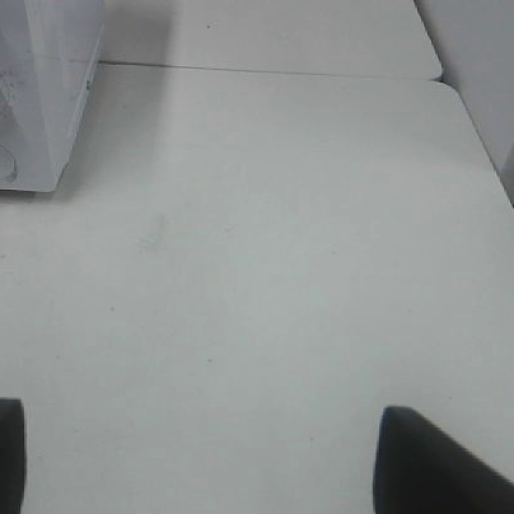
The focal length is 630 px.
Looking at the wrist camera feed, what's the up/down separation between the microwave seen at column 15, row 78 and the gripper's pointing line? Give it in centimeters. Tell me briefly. Moving 4.5 cm up aligns it.
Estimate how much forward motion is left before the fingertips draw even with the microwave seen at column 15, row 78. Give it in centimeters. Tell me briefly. About 37.4 cm, forward only.
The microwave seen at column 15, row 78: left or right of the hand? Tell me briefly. It's left for the microwave seen at column 15, row 78.
